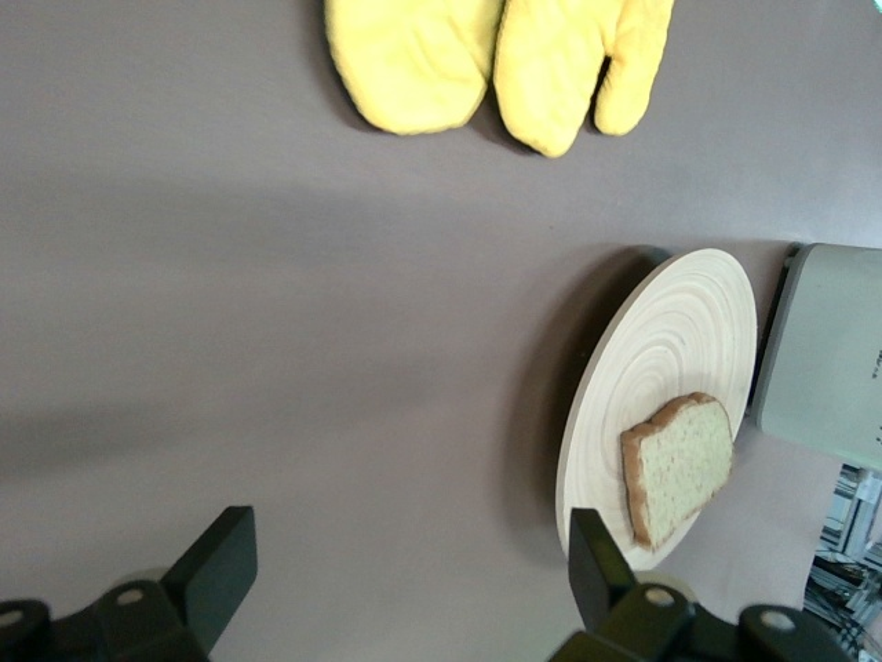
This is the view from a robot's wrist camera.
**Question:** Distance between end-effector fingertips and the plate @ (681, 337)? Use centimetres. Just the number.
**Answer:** 37.7

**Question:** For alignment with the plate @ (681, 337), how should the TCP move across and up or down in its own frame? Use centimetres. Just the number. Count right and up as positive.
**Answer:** (21.6, 3.5)

